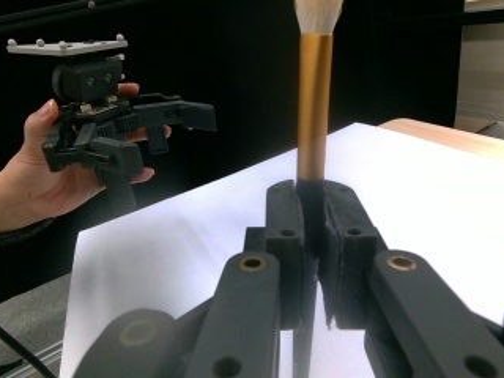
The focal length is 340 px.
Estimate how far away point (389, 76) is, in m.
1.447
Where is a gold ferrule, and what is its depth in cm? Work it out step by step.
Pixel: (314, 43)
Opposite edges: (312, 179), (316, 34)
Span in the image = sqrt((316 - 312)^2 + (179 - 34)^2) = 145 px
True span ≈ 3.2 cm
Distance from the camera = focal length * true span / span in the image = 340 * 3.2 / 145 = 7.5 cm
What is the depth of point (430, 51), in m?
1.231
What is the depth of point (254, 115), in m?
1.145
